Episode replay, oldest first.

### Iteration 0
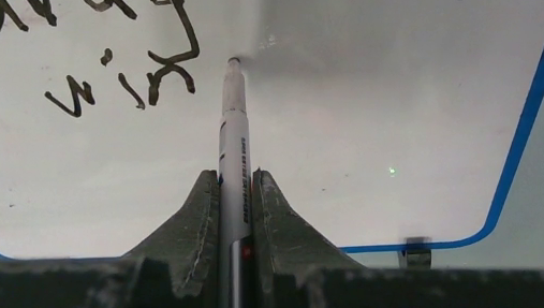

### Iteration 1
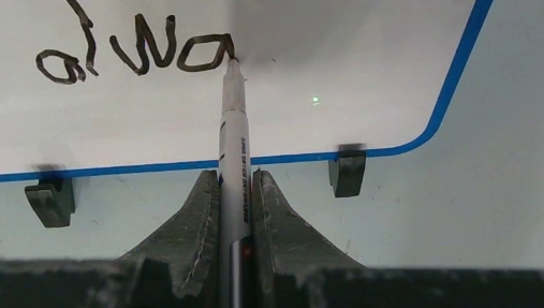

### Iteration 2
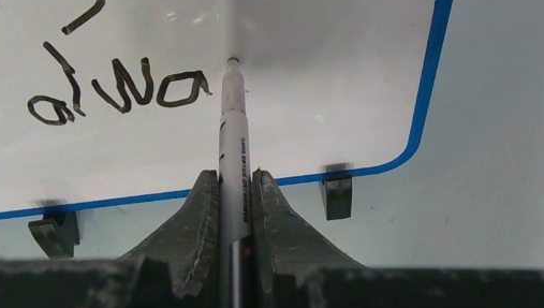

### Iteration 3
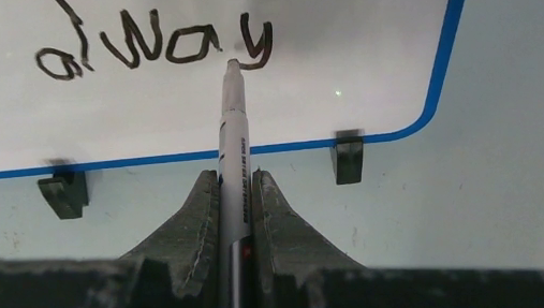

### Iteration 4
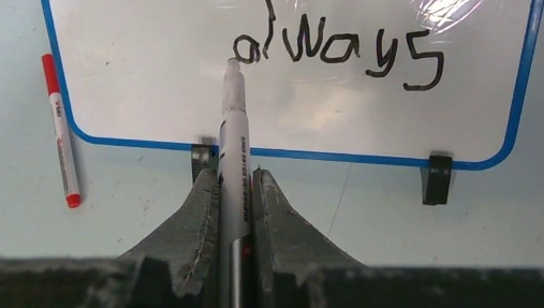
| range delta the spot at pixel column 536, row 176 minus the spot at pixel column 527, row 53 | 53mm. |
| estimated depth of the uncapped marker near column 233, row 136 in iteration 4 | 148mm. |
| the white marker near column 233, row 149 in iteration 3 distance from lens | 144mm. |
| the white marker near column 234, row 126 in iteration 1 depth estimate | 153mm. |
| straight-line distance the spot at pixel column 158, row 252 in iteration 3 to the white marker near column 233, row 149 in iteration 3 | 65mm. |
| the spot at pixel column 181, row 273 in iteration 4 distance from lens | 72mm. |
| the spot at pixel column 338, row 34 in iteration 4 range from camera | 270mm. |
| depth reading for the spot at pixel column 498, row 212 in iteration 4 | 303mm. |
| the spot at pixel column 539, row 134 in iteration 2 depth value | 264mm. |
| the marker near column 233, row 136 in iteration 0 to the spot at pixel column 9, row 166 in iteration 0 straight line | 142mm. |
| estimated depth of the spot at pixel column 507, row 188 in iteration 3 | 260mm. |
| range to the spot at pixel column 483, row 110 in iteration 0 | 185mm. |
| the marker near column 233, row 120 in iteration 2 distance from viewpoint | 154mm. |
